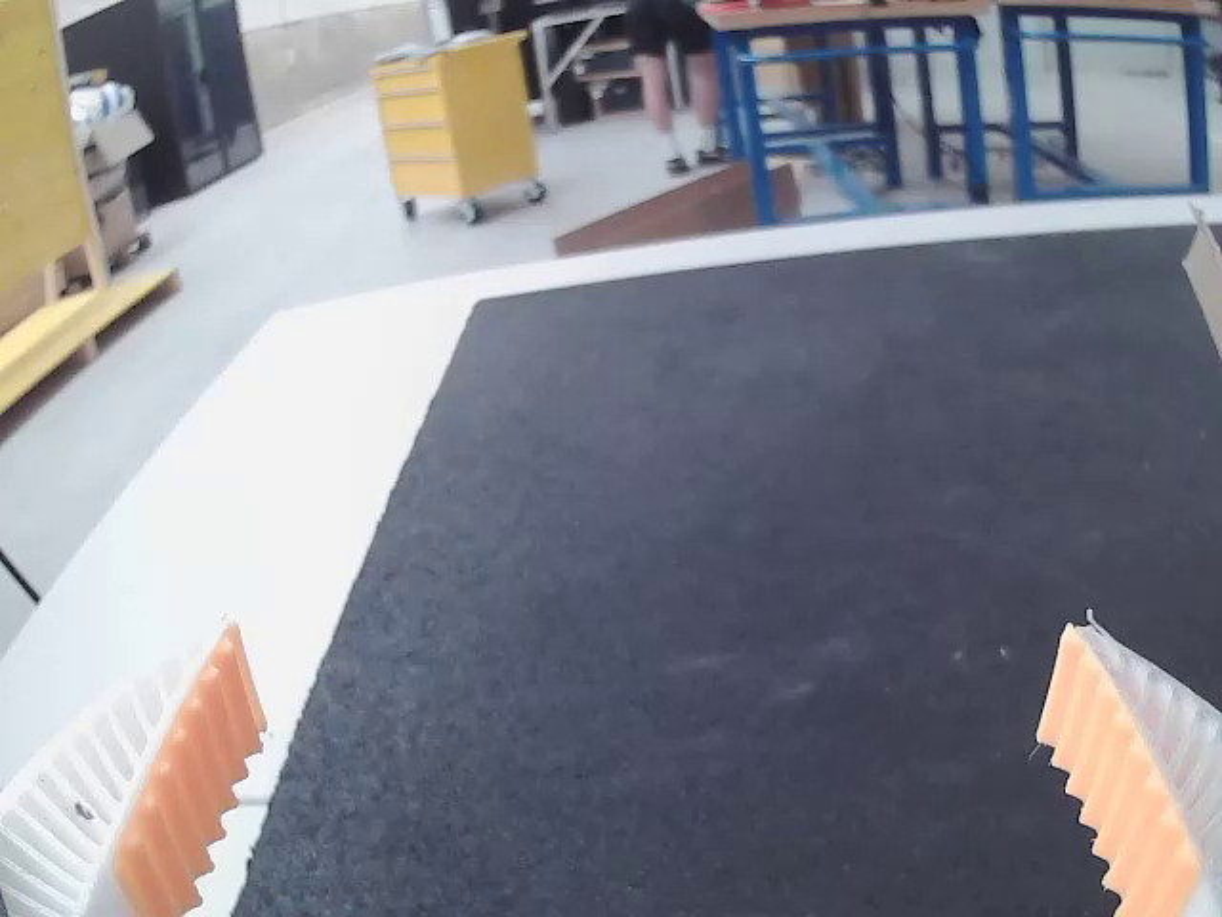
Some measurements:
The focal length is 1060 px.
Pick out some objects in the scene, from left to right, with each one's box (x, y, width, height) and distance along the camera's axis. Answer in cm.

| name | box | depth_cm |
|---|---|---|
| yellow wooden shelf | [0, 271, 178, 142] | 387.2 |
| cardboard box | [0, 271, 44, 63] | 447.0 |
| black cabinet | [63, 0, 199, 204] | 616.1 |
| cardboard box | [84, 111, 69, 92] | 553.8 |
| black mat | [239, 229, 983, 688] | 49.1 |
| yellow tool cabinet | [372, 31, 174, 193] | 472.2 |
| cardboard box | [554, 162, 246, 94] | 331.0 |

